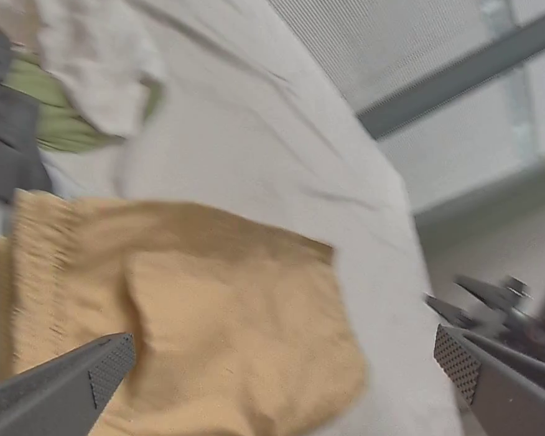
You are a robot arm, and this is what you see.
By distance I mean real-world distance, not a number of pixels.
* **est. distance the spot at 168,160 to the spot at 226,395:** 242 mm
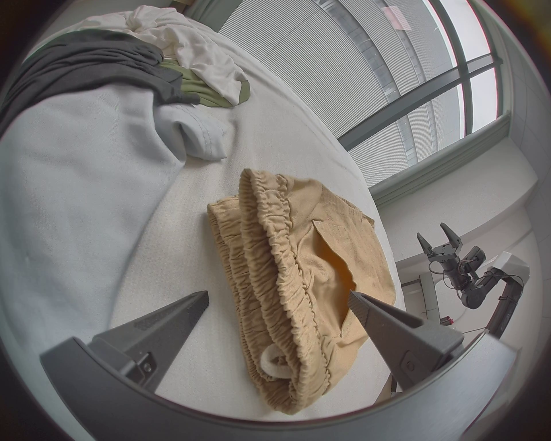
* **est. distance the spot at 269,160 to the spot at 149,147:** 147 mm
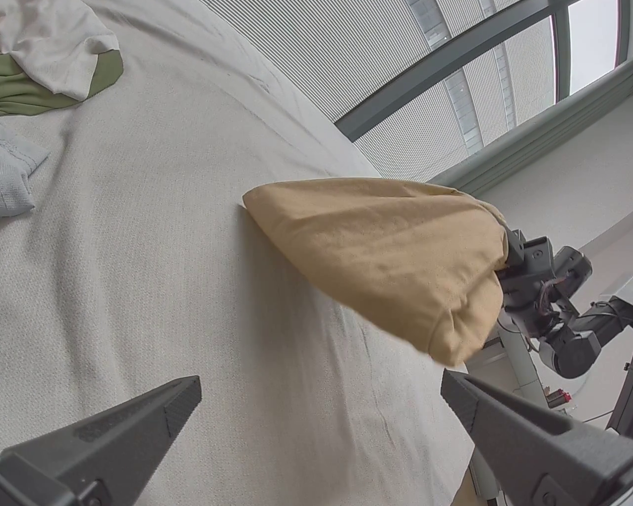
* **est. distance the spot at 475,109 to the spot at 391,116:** 585 mm
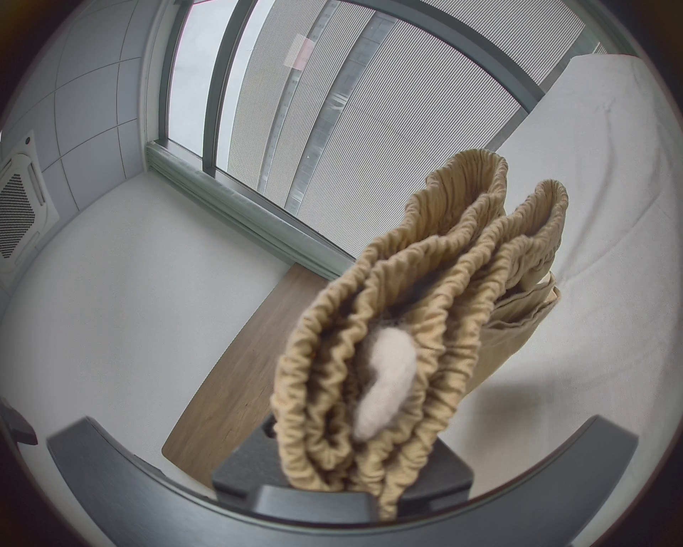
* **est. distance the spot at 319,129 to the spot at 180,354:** 1488 mm
